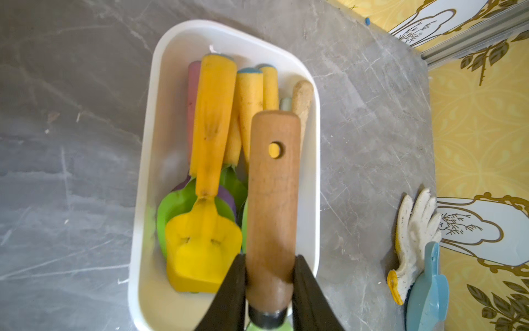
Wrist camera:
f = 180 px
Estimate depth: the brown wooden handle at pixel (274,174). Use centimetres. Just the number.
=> 7
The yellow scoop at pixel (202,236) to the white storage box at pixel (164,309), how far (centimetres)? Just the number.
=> 6
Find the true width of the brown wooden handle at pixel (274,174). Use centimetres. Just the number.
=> 2
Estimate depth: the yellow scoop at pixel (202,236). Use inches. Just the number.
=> 6
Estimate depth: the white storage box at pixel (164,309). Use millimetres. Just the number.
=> 145
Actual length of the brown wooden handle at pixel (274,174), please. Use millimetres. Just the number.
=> 77
